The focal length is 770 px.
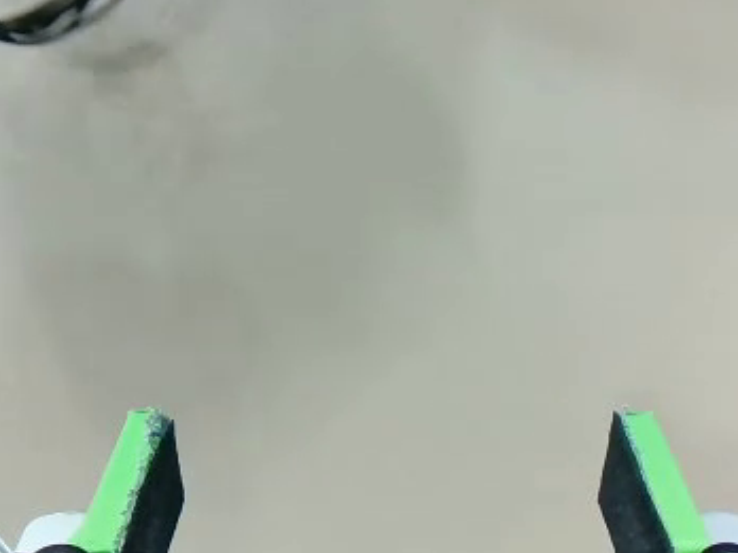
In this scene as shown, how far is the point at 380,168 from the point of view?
46.0cm

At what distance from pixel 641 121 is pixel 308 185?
20.8cm

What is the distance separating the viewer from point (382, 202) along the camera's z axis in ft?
1.487

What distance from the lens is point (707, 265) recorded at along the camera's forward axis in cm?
41.4

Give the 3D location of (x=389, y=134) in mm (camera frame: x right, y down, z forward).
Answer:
(12, -87, 466)

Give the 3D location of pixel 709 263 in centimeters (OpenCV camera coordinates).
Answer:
(19.6, -0.6, 41.4)

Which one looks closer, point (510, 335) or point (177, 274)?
point (510, 335)

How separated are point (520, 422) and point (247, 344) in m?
0.160

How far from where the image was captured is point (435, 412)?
1.354 ft

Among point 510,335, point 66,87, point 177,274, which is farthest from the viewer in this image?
point 66,87

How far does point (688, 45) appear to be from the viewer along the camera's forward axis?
1.498ft

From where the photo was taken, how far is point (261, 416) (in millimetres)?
425

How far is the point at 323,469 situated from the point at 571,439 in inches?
5.31

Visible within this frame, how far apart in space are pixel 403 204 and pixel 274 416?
0.144 m

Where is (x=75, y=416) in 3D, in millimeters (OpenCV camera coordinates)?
(-178, 86, 440)

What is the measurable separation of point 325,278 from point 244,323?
5.4cm

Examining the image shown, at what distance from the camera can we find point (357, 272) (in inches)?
17.43

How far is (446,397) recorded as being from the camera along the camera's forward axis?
414 mm

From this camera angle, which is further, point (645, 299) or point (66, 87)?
point (66, 87)

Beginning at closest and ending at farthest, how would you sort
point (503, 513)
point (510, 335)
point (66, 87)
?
point (503, 513) → point (510, 335) → point (66, 87)

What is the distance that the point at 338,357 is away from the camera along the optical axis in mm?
429

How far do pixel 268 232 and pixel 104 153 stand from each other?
0.439ft
